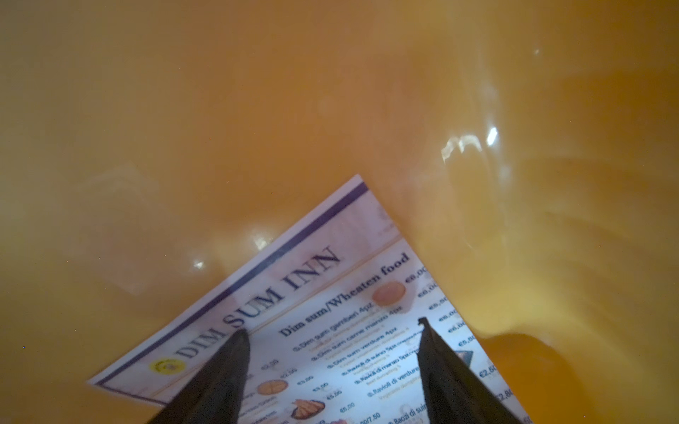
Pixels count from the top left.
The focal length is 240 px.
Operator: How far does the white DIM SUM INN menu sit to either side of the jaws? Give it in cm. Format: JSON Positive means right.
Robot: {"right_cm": -0.2}
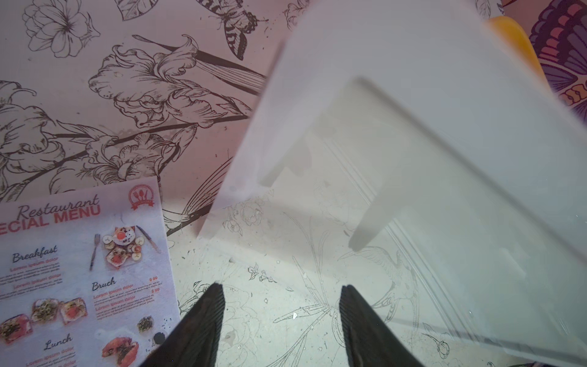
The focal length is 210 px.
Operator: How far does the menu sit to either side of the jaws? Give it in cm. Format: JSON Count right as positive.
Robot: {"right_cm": -16.4}
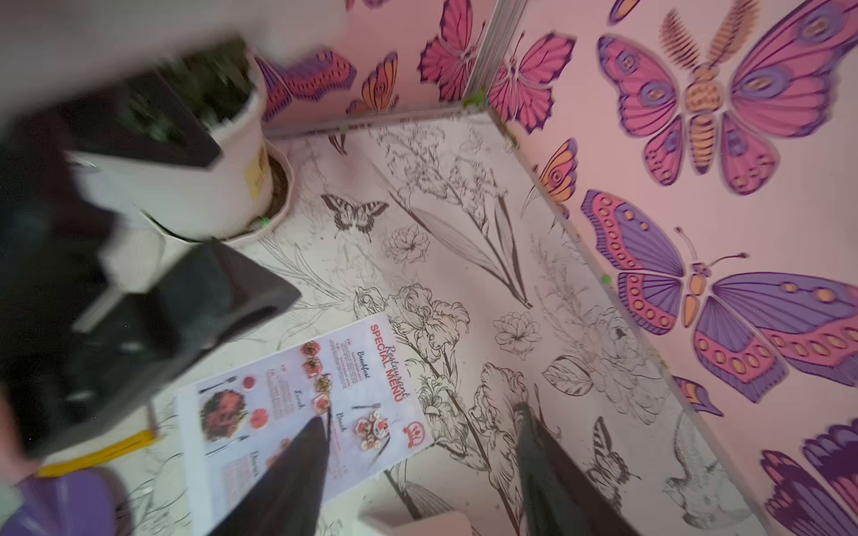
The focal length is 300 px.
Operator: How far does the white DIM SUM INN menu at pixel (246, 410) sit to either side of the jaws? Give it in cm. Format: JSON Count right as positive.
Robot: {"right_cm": -16.8}
